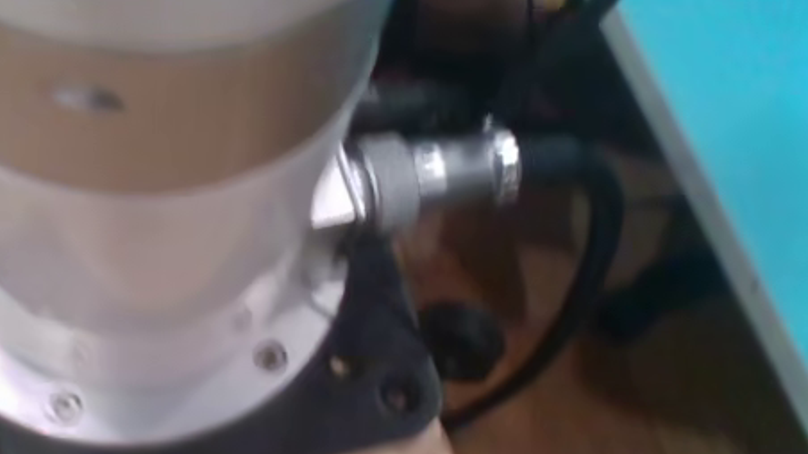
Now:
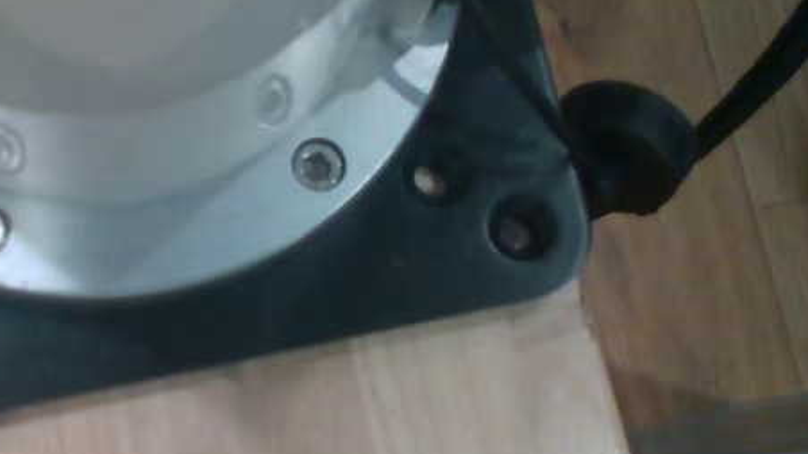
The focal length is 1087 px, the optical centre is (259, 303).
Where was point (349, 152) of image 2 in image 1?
[288, 348]
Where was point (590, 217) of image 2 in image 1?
[441, 383]
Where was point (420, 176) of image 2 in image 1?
[334, 362]
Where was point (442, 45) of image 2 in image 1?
[340, 283]
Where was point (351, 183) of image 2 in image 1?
[290, 367]
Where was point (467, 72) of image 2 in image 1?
[356, 299]
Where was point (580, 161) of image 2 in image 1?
[433, 351]
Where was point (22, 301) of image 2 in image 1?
[85, 452]
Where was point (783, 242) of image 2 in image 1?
[680, 443]
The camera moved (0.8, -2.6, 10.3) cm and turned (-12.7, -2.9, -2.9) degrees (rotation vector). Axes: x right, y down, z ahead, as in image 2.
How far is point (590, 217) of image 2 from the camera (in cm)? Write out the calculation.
Match in image 1: (441, 383)
Lens distortion: small
Without the rotation = (441, 383) rotated by (12.7, 2.9, 2.9) degrees = (502, 151)
Shift in x = 502 - 590 = -88 px
Pixels from centre = 502 - 259 = 243 px
Depth = (focal length * move right - pixels from centre * move ahead) / shift = (1087 * 0.8 - 243 * 10.3) / (-88) = (869.6 - 2502.9) / (-88) = -1633.3 / (-88) = 18.6 cm
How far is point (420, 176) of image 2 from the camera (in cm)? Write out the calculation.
Match in image 1: (334, 362)
Lens distortion: small
Without the rotation = (334, 362) rotated by (12.7, 2.9, 2.9) degrees = (394, 124)
Shift in y = 124 - 176 = -52 px
Pixels from centre = 124 - 303 = -179 px
Depth = (focal length * move down - pixels from centre * move ahead) / shift = (1087 * (-2.6) - (-179) * 10.3) / (-52) = (-2826.2 - (-1843.7)) / (-52) = -982.5 / (-52) = 18.9 cm
